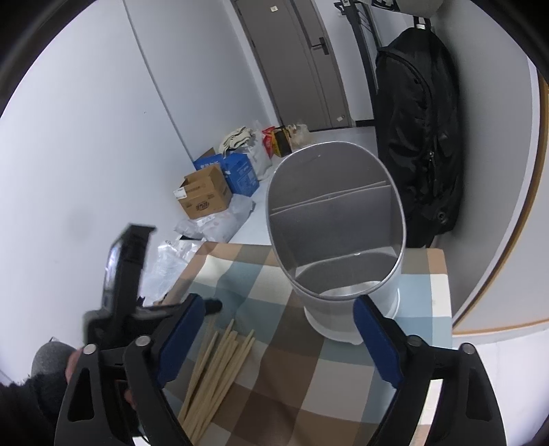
<question>Is point (401,348) less than 40 mm out from the lens?</question>
<answer>no</answer>
<question>Is the black backpack @ (418,137) less than 200 mm out from the lens?</question>
<answer>no</answer>
<question>Is the checked tablecloth @ (281,371) less than 90 mm out from the lens?</question>
<answer>no</answer>
<question>Is the white utensil holder @ (338,240) less than 300 mm out from the lens?</question>
<answer>yes</answer>
<question>Is point (276,352) less than 410 mm out from the lens?</question>
<answer>yes</answer>
<question>Is point (358,121) less than 5000 mm out from the lens?</question>
<answer>yes</answer>
<question>distance the black backpack @ (418,137) and the white utensil holder @ (338,240)
Report lengths in millimeters.</question>
<answer>235</answer>
